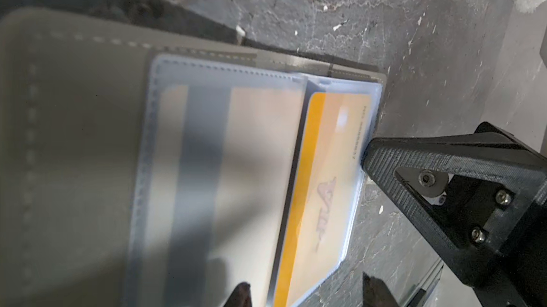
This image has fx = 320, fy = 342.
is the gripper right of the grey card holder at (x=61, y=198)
Yep.
